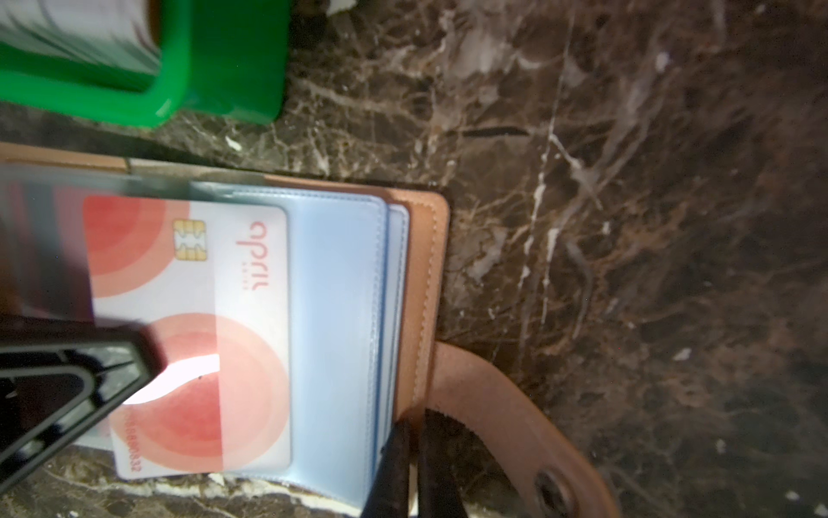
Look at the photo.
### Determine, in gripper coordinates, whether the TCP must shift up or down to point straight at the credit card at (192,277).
Up

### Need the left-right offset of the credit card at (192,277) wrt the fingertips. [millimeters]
Left 62 mm

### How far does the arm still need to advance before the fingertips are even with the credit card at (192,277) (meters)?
Roughly 0.009 m

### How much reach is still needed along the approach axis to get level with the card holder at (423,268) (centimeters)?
Roughly 1.1 cm

